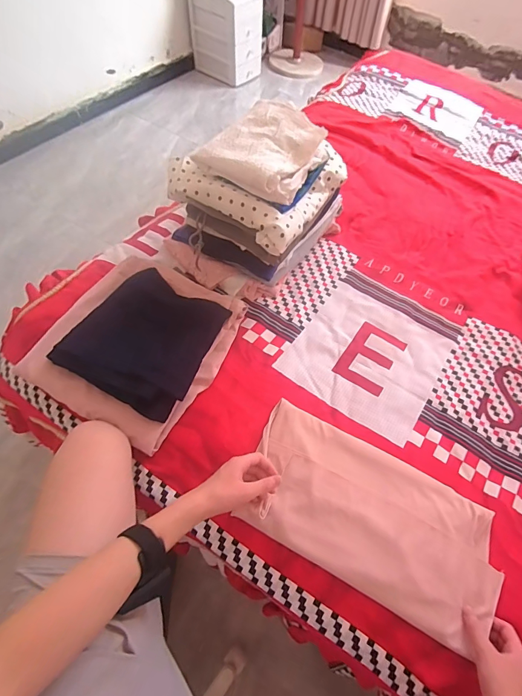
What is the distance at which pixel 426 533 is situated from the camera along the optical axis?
1.830 feet

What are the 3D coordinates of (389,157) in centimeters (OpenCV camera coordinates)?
(40.7, -59.1, 114.1)

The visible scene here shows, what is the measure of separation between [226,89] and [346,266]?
6.523 ft

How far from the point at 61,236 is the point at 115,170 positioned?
0.51 metres

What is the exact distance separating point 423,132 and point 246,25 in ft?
5.09

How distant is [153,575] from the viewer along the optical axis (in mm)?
453

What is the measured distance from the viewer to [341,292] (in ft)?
2.81

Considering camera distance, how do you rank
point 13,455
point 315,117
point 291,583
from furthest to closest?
point 315,117, point 13,455, point 291,583

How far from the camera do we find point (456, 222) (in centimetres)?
101.5

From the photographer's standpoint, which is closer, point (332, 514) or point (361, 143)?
point (332, 514)

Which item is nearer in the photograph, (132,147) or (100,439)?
(100,439)

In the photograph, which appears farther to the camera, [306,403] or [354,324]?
[354,324]

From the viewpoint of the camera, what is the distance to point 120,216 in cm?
168.3

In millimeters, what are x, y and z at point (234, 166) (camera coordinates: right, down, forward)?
(-47, -339, 706)

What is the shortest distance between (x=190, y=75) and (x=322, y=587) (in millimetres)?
2839

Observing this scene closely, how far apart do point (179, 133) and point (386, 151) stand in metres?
1.41

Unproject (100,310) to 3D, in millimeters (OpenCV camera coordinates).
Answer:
(-298, -68, 702)

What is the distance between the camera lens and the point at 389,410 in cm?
69.6

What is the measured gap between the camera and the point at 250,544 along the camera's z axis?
0.59 meters

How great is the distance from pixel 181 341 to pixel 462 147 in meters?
1.19

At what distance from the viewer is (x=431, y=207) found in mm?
1039

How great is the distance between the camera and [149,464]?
2.096 feet

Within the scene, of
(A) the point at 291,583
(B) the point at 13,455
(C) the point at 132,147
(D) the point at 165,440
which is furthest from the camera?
(C) the point at 132,147
